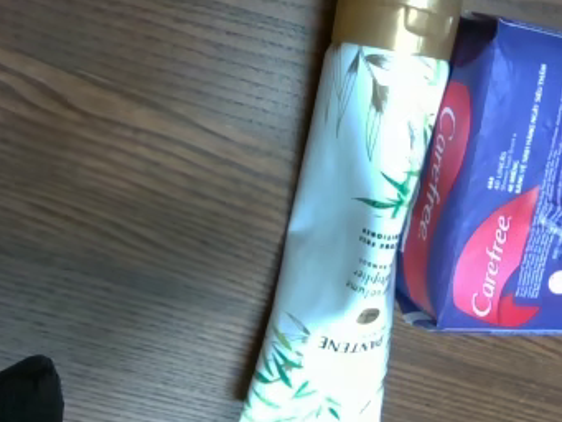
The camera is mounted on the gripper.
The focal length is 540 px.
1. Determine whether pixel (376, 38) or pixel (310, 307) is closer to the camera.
Pixel (376, 38).
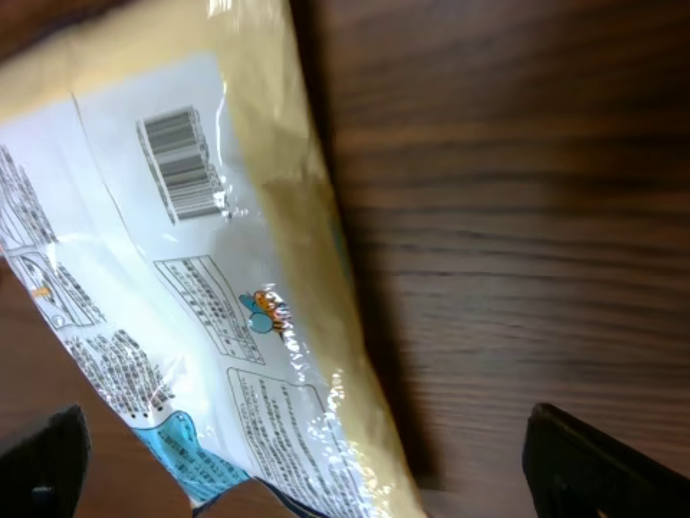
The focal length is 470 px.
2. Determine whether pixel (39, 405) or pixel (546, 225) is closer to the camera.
Pixel (546, 225).
